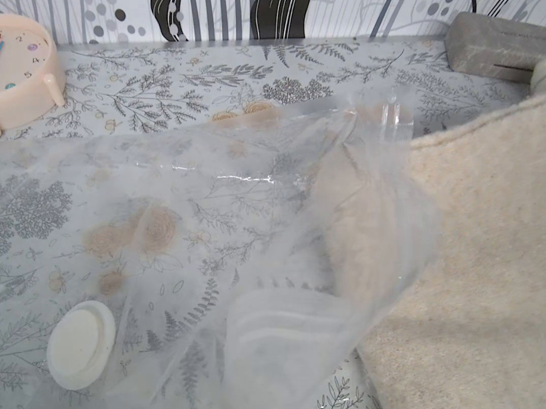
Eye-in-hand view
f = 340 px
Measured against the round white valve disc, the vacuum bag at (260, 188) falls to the right in the image.
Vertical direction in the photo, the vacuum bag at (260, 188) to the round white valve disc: down.
